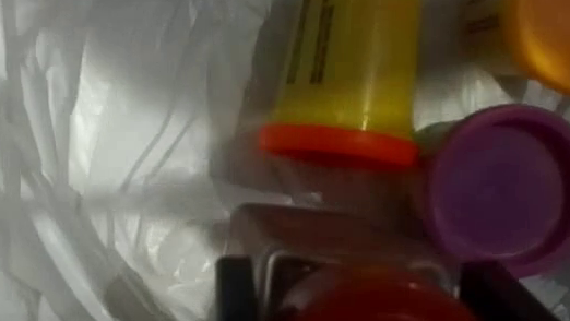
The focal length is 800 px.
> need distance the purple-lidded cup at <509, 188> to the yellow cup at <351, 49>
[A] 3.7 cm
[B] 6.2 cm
B
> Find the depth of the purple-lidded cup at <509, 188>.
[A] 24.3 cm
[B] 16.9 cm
A
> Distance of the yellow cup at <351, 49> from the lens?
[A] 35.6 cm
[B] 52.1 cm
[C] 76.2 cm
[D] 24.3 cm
D
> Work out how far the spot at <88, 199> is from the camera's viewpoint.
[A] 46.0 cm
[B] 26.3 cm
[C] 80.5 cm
B
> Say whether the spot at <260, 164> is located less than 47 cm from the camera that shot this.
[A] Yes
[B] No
A
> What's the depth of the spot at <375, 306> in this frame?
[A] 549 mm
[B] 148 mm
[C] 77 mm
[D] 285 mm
B
